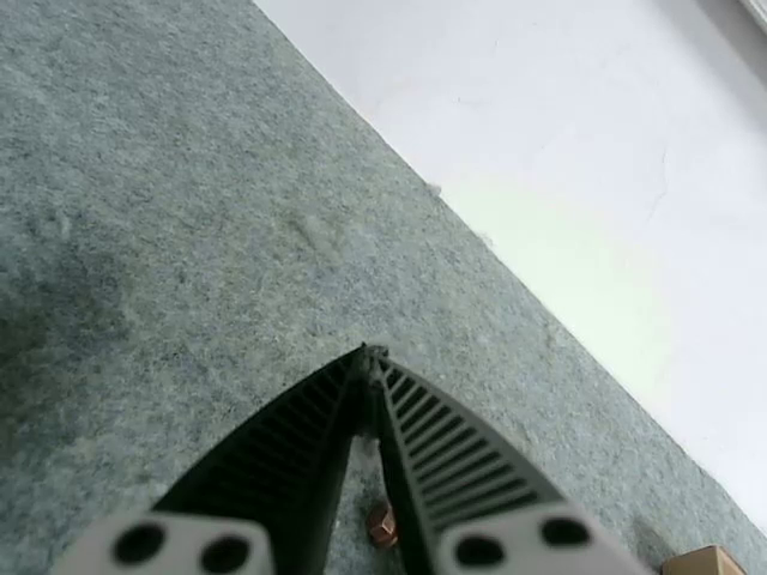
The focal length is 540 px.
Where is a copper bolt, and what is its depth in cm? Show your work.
Position in the image: (381, 527)
Opposite edges: (377, 504), (384, 547)
Apparent size = √((384 − 377)² + (547 − 504)²) = 44 px
Physical size ≈ 1.8 cm
Distance from the camera = focal length × physical size / apparent size = 540 × 1.8 / 44 = 22.1 cm
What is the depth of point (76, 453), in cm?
17.4
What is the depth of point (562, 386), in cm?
41.7
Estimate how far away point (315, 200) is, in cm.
33.7
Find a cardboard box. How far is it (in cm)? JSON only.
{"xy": [704, 556], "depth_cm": 34.6}
